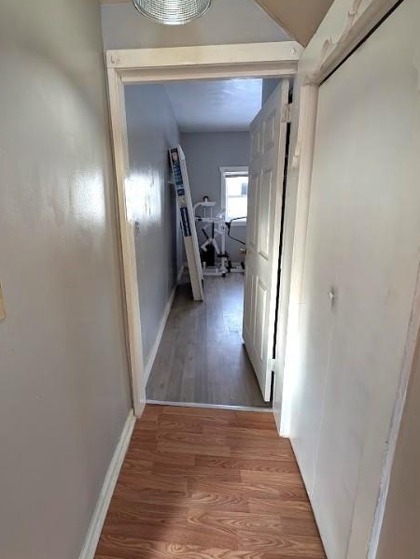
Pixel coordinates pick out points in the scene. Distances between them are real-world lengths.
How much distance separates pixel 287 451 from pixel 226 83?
3.20 m

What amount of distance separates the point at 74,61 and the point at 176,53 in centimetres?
53

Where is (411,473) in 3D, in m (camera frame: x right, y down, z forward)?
(0.44, 0.43, 0.69)

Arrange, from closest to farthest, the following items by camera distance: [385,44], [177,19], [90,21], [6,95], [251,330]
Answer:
[6,95]
[385,44]
[177,19]
[90,21]
[251,330]

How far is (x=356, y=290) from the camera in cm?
96

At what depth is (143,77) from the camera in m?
1.40

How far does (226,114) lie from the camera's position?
13.1 feet

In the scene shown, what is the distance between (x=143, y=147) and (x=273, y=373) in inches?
80.3

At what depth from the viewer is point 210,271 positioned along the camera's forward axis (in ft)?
17.3

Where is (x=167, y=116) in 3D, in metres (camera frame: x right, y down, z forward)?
(-0.56, -2.09, 3.42)

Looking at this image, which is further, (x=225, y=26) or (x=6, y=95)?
(x=225, y=26)

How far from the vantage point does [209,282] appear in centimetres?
474

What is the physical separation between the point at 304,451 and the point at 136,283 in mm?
1281

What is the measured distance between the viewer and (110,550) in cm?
122

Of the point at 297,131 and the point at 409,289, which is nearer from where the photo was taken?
the point at 409,289

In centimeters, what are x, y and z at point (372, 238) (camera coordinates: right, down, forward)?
(47, -12, 85)

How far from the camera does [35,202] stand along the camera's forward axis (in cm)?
77

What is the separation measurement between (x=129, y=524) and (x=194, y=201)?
4848mm

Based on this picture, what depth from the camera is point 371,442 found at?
0.83 meters

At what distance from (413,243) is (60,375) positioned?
1084mm

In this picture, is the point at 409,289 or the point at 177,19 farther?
the point at 177,19

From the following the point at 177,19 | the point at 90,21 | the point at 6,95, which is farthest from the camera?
the point at 90,21

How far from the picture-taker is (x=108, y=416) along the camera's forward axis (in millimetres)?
1435
